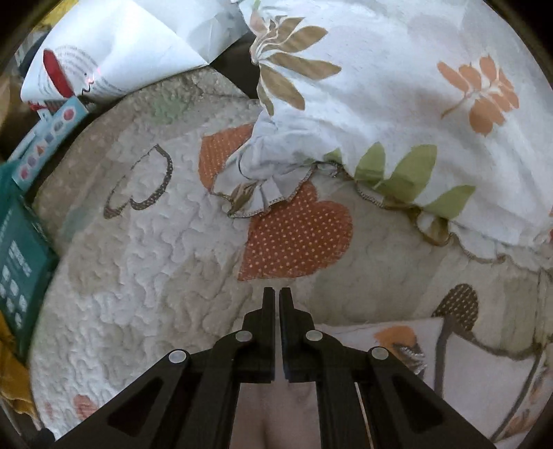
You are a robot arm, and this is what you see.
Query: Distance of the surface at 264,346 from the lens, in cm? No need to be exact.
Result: Depth: 7 centimetres.
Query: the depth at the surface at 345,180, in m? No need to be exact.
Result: 0.17 metres or so.
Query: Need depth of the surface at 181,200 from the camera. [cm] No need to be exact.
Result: 19 centimetres, roughly.
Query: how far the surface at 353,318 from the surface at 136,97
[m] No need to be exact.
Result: The distance is about 0.46 metres.
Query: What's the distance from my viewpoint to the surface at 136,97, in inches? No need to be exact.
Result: Approximately 10 inches.
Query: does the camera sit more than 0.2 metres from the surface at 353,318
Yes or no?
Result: no
